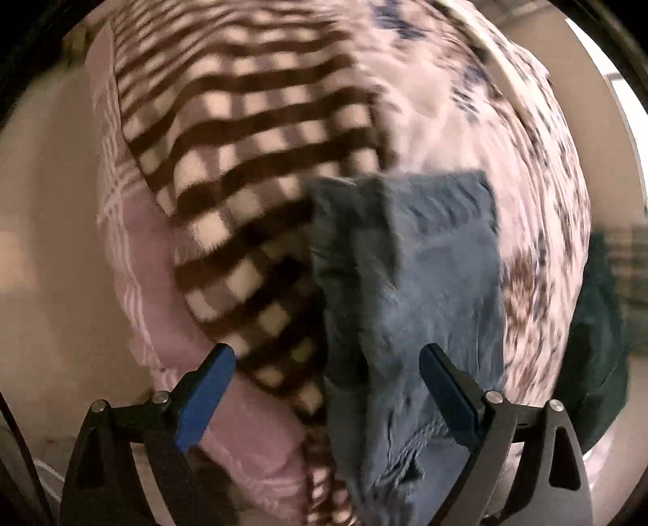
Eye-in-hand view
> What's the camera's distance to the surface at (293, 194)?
roughly 15.5 centimeters
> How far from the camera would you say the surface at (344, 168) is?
roughly 16.4 centimeters
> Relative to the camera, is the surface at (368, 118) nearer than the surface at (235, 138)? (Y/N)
N
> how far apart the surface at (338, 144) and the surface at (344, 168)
roughly 1.9 centimeters
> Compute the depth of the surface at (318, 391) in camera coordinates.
roughly 17.8 centimeters
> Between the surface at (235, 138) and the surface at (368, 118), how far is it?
roughly 10.4 centimeters
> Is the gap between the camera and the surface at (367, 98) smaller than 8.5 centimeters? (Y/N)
N
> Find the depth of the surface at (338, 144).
roughly 16.0 centimeters
